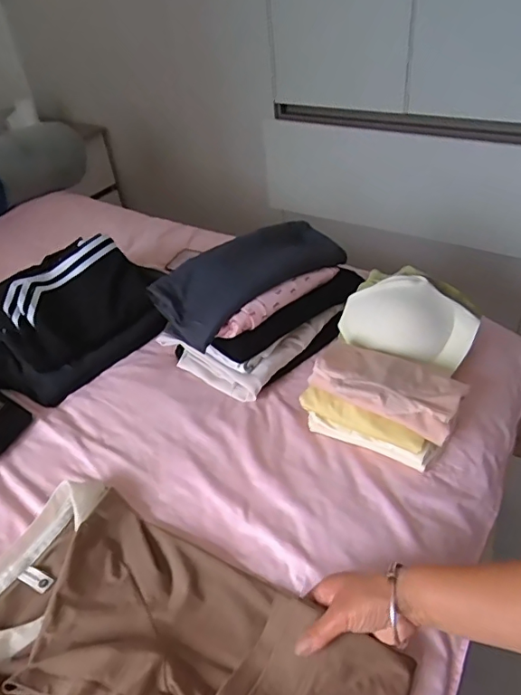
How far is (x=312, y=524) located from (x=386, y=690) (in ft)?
0.594

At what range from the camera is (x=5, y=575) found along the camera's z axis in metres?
0.571

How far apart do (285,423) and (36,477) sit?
349mm

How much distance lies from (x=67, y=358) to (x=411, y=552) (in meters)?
0.581

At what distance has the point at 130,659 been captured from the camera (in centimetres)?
48.6

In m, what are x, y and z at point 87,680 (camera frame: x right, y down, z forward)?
(-0.158, 0.303, 0.465)

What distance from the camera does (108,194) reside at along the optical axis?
2277 millimetres

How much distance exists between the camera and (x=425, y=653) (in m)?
0.500

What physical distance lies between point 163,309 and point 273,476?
11.69 inches

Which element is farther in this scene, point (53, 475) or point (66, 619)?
point (53, 475)

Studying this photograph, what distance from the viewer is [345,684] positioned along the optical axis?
46.3 centimetres

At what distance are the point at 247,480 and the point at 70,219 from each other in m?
0.939

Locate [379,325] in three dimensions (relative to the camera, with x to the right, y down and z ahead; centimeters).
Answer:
(17.8, -3.3, 76.2)

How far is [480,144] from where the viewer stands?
1.271 m

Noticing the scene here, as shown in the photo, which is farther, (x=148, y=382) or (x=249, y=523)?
(x=148, y=382)

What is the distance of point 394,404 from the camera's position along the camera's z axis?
647 millimetres

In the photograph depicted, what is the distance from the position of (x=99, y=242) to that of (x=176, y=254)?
23.6cm

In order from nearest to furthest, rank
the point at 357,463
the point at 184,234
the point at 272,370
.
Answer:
1. the point at 357,463
2. the point at 272,370
3. the point at 184,234

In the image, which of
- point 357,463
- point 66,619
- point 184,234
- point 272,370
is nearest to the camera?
point 66,619

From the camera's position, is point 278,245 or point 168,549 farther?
point 278,245

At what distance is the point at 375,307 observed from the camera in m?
0.761

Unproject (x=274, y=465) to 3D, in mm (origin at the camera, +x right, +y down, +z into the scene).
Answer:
(19, 156, 675)

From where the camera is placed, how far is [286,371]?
811mm
